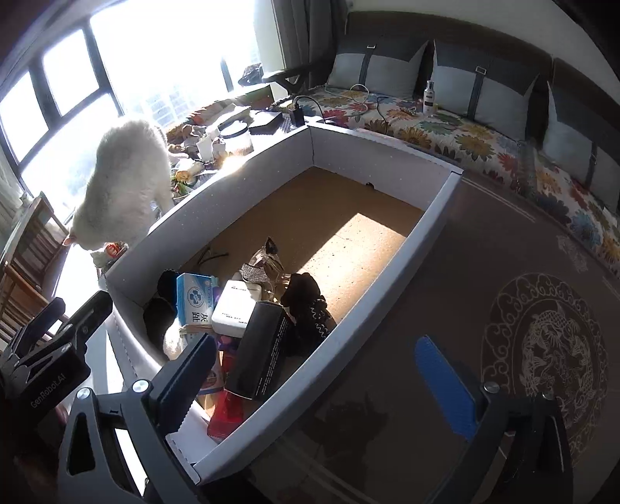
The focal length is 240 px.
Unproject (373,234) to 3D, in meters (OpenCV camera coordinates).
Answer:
(0.090, -0.047, 0.349)

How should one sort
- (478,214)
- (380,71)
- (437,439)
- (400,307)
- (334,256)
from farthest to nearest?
(380,71)
(478,214)
(334,256)
(400,307)
(437,439)

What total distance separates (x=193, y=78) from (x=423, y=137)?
10.168 feet

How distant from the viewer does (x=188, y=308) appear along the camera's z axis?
23.4 centimetres

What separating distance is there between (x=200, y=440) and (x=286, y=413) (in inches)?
4.30

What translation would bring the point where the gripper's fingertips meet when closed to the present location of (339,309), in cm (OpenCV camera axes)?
(3.0, 1.6, 16.1)

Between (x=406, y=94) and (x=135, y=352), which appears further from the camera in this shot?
(x=406, y=94)

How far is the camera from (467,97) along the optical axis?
72.9cm

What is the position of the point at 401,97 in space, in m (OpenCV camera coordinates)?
(0.466, -0.898, 0.975)

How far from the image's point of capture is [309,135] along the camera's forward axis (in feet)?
1.394

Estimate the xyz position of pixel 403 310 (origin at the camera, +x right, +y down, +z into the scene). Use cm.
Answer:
(11.4, 5.6, 28.4)

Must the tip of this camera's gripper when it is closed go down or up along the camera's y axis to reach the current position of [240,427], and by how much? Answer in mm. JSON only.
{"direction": "down", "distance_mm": 80}

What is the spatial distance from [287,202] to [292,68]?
1.219 metres

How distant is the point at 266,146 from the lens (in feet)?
1.237

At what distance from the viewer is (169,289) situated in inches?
11.25

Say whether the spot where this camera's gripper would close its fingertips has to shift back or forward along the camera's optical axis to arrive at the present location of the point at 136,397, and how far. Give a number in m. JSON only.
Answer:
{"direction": "back", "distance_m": 0.073}

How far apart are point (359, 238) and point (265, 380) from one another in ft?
0.775

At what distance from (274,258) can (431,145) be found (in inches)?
29.39

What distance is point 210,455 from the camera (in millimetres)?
124

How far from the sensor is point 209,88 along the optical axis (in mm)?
2342

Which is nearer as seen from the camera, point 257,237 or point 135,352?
point 135,352

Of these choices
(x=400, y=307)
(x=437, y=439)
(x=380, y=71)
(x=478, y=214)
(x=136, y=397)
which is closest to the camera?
(x=136, y=397)

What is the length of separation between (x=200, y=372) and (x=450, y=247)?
0.363m

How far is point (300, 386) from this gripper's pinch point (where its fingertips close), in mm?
57

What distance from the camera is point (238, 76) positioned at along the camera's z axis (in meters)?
2.363

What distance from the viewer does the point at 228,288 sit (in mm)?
290

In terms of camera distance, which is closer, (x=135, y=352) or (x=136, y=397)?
(x=136, y=397)
